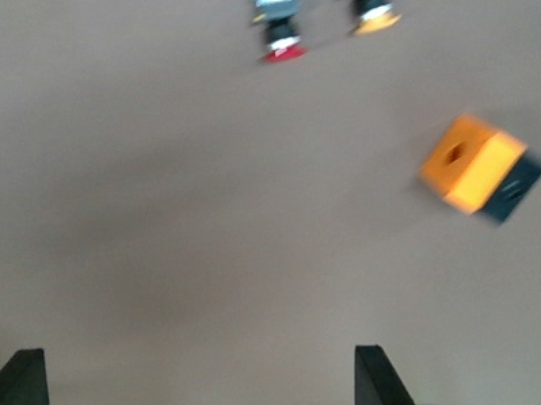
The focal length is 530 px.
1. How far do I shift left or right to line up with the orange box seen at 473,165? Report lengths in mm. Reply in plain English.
Roughly 230 millimetres to the right for the orange box seen at 473,165.
